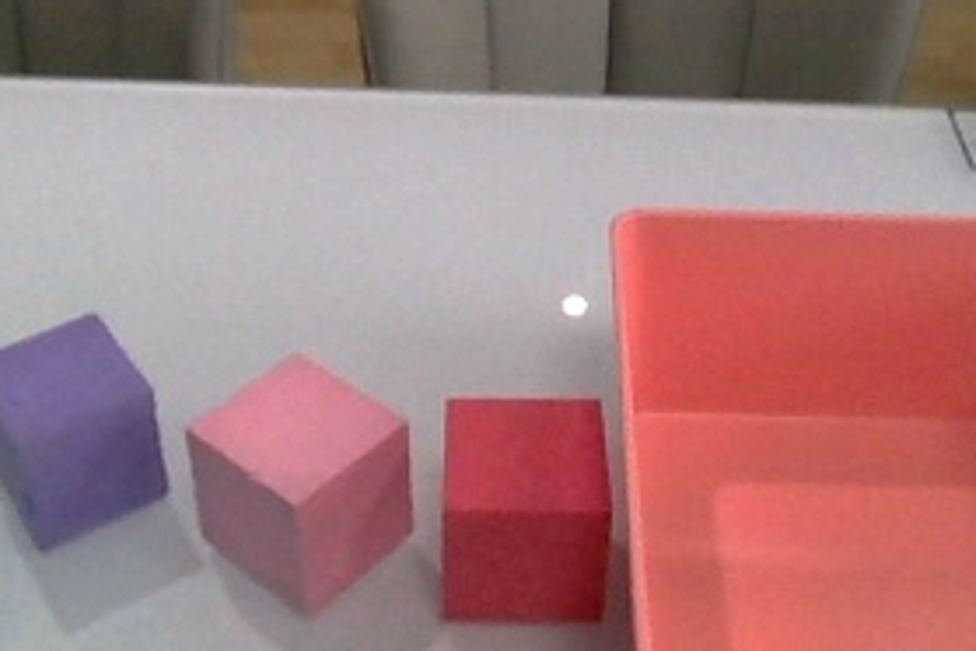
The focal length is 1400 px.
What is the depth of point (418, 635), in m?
0.531
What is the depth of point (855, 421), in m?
0.622
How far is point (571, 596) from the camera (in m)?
0.524
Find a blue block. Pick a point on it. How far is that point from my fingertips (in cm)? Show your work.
Where the fingertips would meet: pixel (541, 536), depth ≈ 10.0 cm
Blue block: pixel (68, 414), depth ≈ 55.0 cm
Ahead = object depth - fingertip depth = 55.0 - 10.0 = 45.0 cm
Right of the fingertips ≈ -15.1 cm
Down from the fingertips ≈ 5.3 cm
Distance = √(ahead² + right² + down²) = √(45.0² + (-15.1)² + 5.3²) = 47.8 cm
